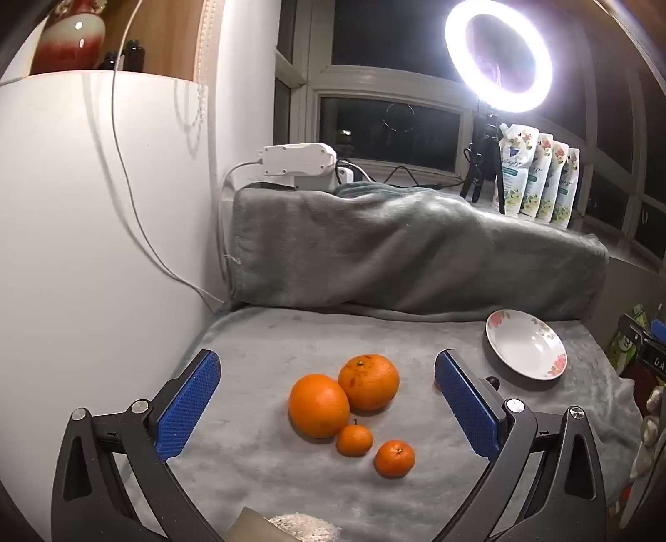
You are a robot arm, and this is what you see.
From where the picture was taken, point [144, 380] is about 23.3 cm away.
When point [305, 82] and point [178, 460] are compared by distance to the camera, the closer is point [178, 460].
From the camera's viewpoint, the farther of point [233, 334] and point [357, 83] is point [357, 83].
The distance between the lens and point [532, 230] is 34.0 cm.
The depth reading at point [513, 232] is 34.4 cm.
